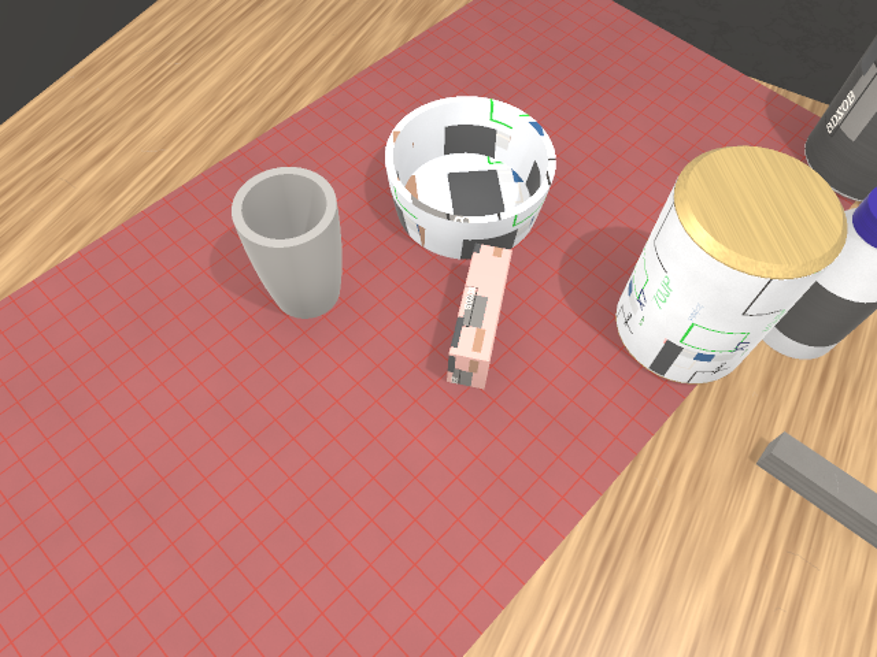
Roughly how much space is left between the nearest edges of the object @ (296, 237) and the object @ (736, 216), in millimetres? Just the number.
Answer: 153
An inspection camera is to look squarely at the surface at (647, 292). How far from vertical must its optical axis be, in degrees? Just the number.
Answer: 90
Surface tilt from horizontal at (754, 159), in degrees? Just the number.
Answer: 0
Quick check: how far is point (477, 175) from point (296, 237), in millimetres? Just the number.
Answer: 162
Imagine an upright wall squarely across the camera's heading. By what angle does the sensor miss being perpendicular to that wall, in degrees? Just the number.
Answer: 30
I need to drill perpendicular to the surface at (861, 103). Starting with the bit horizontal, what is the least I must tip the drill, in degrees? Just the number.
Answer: 0
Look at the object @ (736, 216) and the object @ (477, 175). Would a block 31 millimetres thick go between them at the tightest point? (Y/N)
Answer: Y.
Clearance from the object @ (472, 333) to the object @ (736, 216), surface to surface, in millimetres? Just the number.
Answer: 65
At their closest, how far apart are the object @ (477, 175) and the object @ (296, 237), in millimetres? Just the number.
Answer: 43
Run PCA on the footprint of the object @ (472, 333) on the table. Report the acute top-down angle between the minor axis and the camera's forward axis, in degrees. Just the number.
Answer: 78
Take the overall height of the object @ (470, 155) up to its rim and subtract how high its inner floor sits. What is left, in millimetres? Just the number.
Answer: 39
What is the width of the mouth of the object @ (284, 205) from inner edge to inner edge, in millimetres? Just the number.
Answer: 41
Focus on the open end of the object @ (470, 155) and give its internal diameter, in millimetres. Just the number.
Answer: 91
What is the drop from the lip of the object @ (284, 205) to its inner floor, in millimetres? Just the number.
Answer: 73
